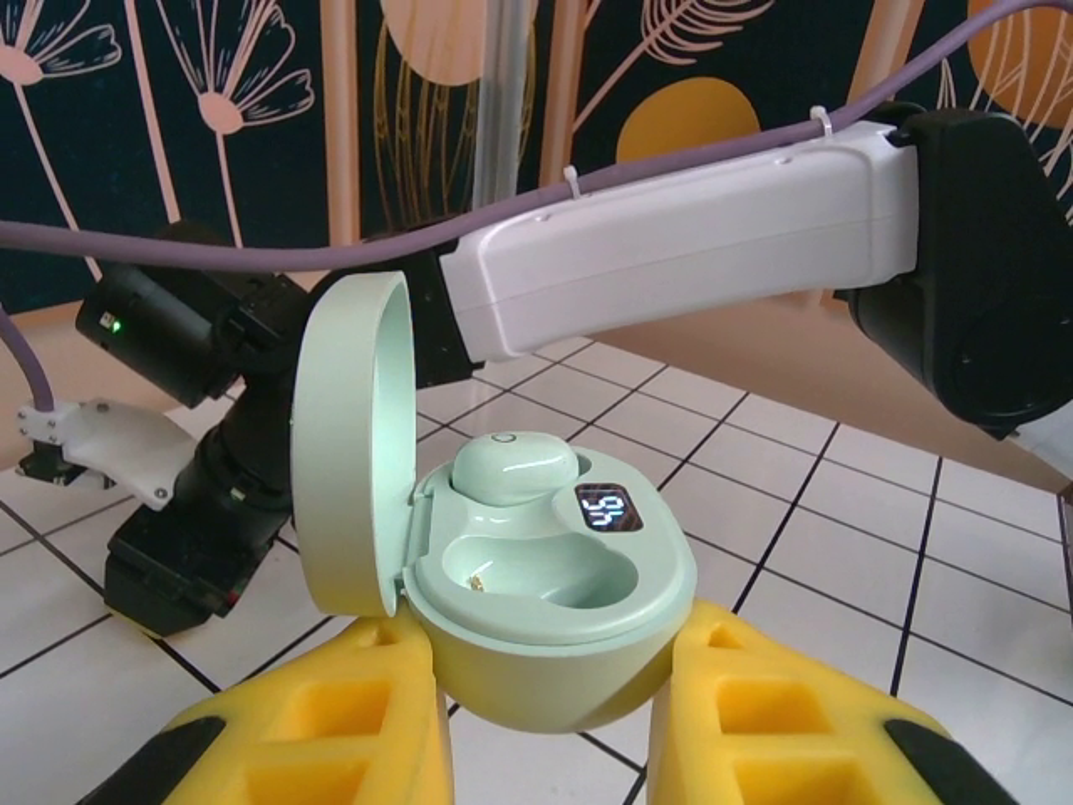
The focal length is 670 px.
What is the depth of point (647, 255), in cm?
25.9
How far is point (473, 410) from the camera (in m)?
0.655
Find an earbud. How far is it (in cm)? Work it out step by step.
Position in the image: (512, 462)
Edges: (453, 469), (579, 469)
Span in pixels = 579 - 453 = 126 px
Actual span ≈ 2.1 cm
Distance from the camera = focal length × actual span / span in pixels = 670 × 2.1 / 126 = 11.2 cm
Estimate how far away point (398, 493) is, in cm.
9.9
